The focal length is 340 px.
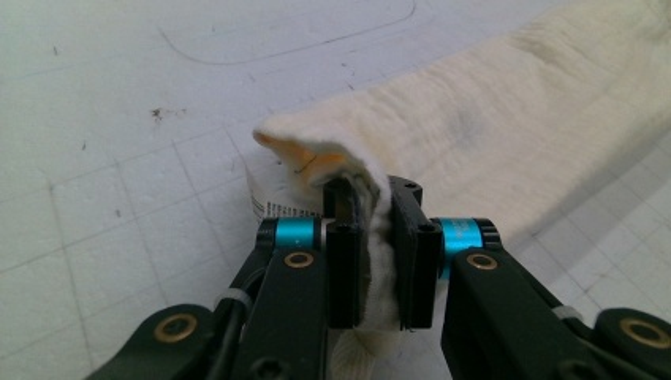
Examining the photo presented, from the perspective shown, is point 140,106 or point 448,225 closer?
point 448,225

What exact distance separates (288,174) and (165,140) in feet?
0.193

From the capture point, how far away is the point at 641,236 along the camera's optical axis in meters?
0.134

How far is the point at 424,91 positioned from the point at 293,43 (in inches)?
2.93

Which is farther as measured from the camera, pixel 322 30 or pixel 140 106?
pixel 322 30

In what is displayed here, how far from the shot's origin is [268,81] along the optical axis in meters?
0.153

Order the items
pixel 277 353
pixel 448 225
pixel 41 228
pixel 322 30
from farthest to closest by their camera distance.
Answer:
pixel 322 30 → pixel 41 228 → pixel 448 225 → pixel 277 353

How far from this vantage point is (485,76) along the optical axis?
0.492 feet

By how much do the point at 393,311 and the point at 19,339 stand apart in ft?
0.317

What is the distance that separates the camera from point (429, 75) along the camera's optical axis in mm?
146

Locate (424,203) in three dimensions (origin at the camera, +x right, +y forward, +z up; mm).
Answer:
(27, 102, -4)

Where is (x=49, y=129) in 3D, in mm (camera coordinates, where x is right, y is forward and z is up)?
(-104, 124, 22)

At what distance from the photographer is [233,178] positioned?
4.86 inches

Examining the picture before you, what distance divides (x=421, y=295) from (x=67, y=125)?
13.7 cm

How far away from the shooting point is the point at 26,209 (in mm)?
107

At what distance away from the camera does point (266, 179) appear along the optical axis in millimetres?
125

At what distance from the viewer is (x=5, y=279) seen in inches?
3.77
